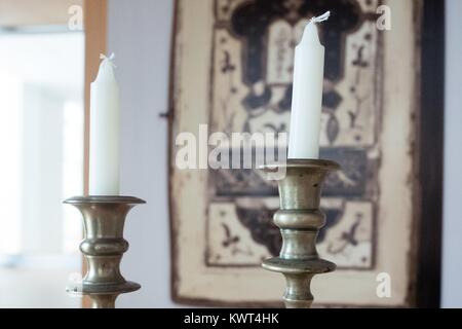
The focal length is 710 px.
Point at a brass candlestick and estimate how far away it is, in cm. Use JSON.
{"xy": [300, 227], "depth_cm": 49.1}
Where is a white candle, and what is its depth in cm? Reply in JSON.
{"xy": [307, 94], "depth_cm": 49.7}
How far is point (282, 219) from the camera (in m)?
0.494
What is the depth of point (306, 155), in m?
0.498
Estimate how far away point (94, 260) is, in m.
0.544
